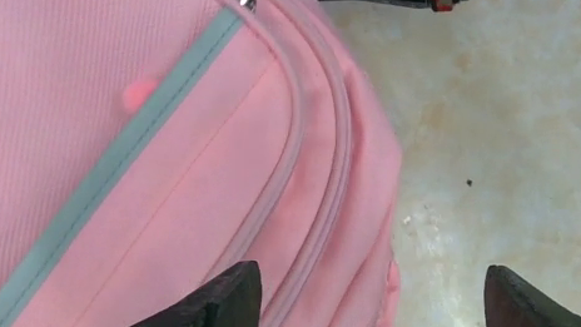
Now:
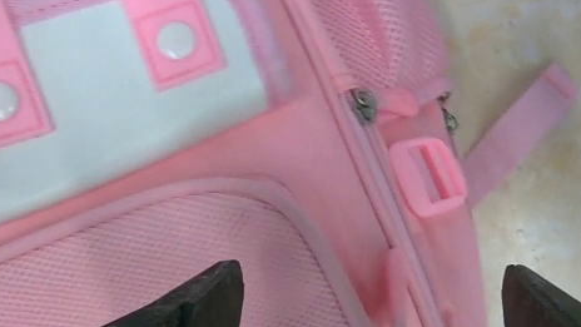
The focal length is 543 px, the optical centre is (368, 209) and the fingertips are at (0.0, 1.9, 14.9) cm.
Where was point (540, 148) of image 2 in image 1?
[413, 110]
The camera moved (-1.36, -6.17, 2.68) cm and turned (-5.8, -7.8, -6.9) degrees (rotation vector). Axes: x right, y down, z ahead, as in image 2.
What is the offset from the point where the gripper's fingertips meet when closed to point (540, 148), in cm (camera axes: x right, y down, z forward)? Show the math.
Same point in image 1: (413, 110)
Lens distortion: small
Corrected for the turn = (413, 110) rotated by (5.8, 7.8, 6.9) degrees = (506, 60)
Disparity in y = 60 - 148 = -88 px
Pixels from centre = 60 - 209 = -149 px
Depth = (focal length * move down - pixels from centre * move ahead) / disparity = (543 * (-6.17) - (-149) * 2.68) / (-88) = (-3350.31 - (-399.32)) / (-88) = -2950.99 / (-88) = 33.5 cm
Right of the camera = (x - centre x) * depth / focal length = (540 - 368) * 33.5 / 543 = 10.6 cm
Down from the camera = (y - centre y) * depth / focal length = (148 - 209) * 33.5 / 543 = -3.8 cm
Offset = (right, down, depth) - fingertips = (10.6, -3.8, 33.5) - (0.0, 1.9, 14.9) = (10.6, -5.7, 18.6) cm
Would the fingertips close on that exact spot? no
